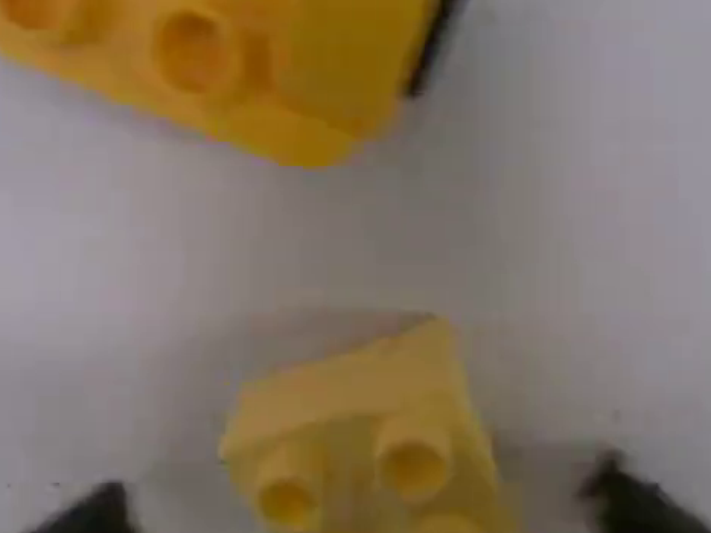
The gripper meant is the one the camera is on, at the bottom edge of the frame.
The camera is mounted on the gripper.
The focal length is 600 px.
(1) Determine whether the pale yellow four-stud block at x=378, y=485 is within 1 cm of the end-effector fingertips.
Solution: no
